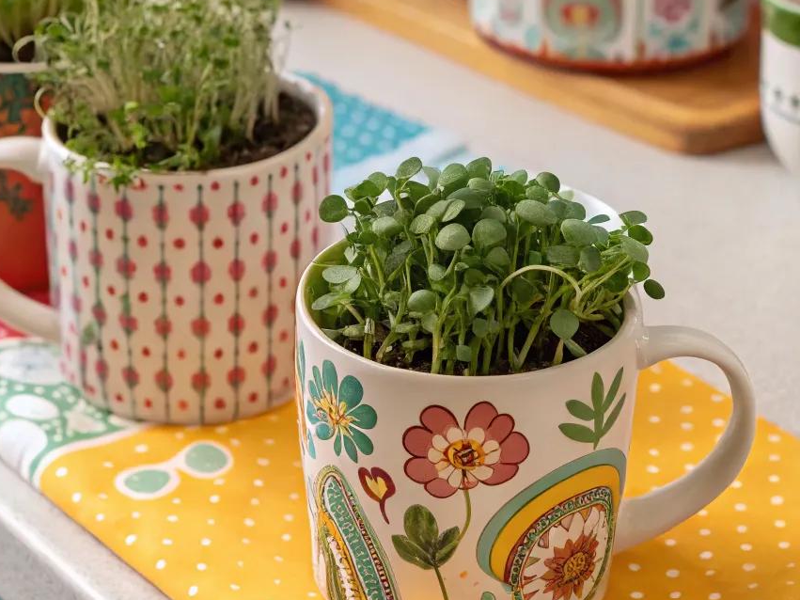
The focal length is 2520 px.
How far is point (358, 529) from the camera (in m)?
0.734
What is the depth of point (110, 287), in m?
0.816
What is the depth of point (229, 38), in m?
0.827
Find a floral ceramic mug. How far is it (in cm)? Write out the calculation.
Pixel: (487, 482)
Edge pixels: (309, 513), (751, 434)
Apparent size = √((751 − 309)² + (513 − 434)²) = 449 px
Physical size ≈ 13.0 cm
Distance from the camera = focal length × physical size / apparent size = 2520 × 13.0 / 449 = 73.0 cm
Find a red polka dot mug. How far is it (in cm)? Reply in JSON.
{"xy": [161, 272], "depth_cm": 81.1}
